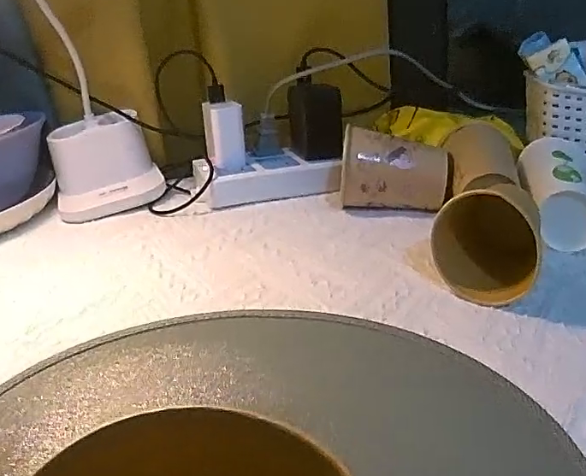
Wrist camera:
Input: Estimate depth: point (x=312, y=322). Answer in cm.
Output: 28.5cm
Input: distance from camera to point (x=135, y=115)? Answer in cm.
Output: 49.4cm
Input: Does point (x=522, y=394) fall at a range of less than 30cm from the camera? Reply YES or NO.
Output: YES
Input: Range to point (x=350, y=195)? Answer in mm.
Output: 421mm
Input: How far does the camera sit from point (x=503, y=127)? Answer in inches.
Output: 18.4in
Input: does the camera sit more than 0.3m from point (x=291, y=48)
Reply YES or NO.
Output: YES
